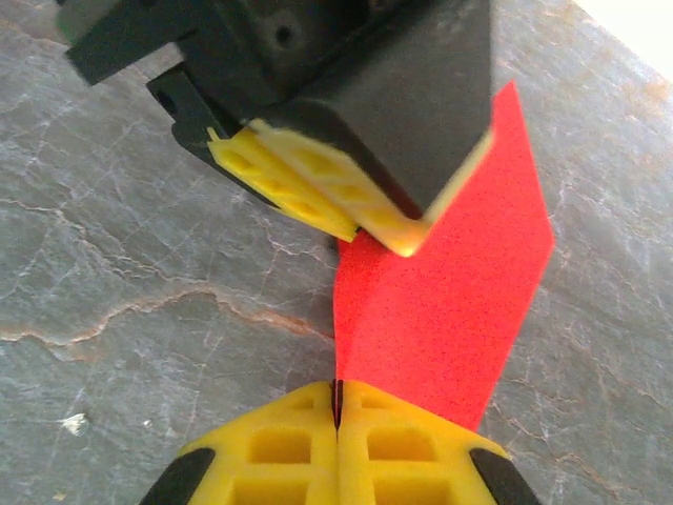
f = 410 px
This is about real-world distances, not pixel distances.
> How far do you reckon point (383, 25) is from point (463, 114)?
Point (463, 114) lies at a distance from point (383, 25) of about 25 mm.
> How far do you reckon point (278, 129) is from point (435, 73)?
Point (435, 73) lies at a distance from point (278, 129) of about 31 mm.
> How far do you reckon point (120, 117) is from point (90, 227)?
Point (90, 227) lies at a distance from point (120, 117) of about 52 mm.
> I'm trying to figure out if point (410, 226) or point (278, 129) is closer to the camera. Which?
Of point (410, 226) and point (278, 129), nearest the camera position is point (278, 129).
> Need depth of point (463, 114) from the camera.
The distance between the lens and point (463, 114) is 84 mm.
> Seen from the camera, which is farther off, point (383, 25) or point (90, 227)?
Of point (383, 25) and point (90, 227), the one with the larger depth is point (90, 227).
